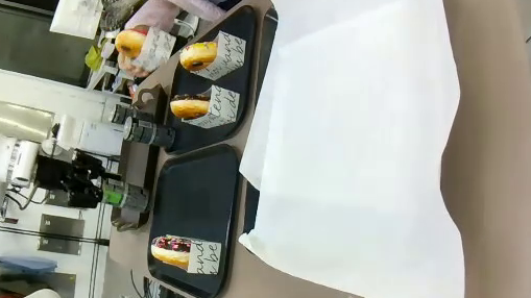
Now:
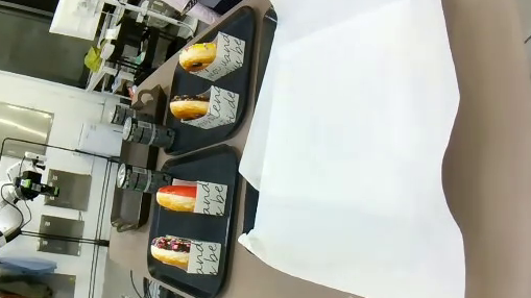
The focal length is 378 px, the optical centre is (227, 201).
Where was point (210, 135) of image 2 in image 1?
[210, 135]
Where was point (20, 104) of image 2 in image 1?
[20, 103]
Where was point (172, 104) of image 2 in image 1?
[173, 104]
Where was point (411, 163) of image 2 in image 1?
[412, 163]
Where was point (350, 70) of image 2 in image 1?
[350, 69]
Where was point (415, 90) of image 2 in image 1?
[416, 90]
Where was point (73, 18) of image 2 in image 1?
[74, 17]
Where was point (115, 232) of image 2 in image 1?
[115, 232]
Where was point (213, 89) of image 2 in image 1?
[213, 88]
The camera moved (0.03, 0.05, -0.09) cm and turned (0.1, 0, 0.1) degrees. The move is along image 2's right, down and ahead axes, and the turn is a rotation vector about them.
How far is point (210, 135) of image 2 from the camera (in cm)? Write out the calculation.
In image 1: (210, 135)
Lens distortion: small
Without the rotation = (210, 135) rotated by (-0.1, 0, -0.1) degrees = (210, 136)
Shift in y = 136 - 135 = 1 px, too small to triangulate
Depth by eye: about 70.3 cm
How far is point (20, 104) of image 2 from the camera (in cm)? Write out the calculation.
In image 1: (20, 103)
Lens distortion: too large to triangulate
Depth by eye: about 355.9 cm
